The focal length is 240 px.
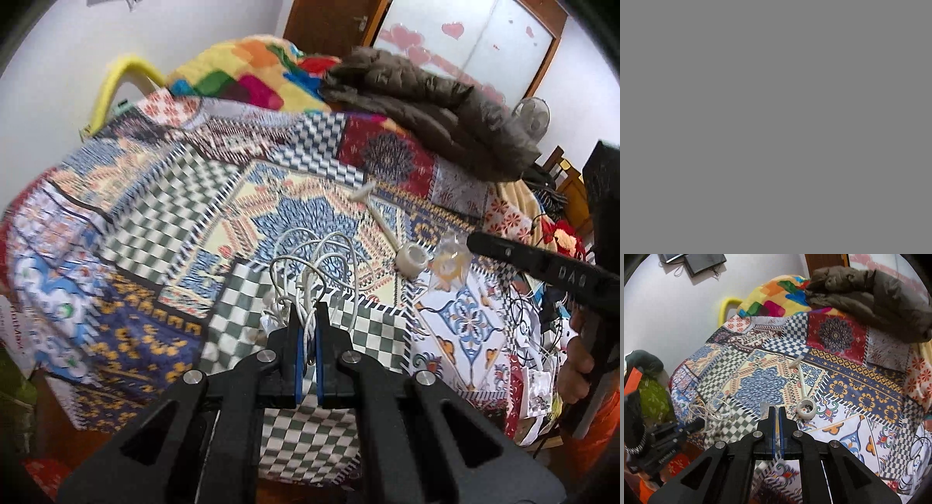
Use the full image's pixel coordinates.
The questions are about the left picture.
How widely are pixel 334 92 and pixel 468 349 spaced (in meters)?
0.618

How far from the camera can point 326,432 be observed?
0.627ft

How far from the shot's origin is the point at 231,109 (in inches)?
18.18

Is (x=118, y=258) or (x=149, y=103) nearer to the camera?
(x=118, y=258)

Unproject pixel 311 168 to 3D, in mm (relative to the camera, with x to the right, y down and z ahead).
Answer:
(1, -126, 351)

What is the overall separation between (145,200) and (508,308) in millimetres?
562

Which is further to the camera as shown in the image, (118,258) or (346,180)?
(346,180)

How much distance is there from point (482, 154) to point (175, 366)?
1.924 feet

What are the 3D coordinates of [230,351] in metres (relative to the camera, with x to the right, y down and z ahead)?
(-0.066, 0.085, 0.177)

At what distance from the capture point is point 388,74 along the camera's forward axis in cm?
42.4

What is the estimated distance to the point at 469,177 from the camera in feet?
1.393

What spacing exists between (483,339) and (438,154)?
37.3 centimetres

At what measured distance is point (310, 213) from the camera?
291mm

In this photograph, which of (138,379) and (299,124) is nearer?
(138,379)

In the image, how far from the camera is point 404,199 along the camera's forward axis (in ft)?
1.202

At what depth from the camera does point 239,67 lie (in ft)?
1.510

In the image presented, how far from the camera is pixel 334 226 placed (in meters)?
0.290
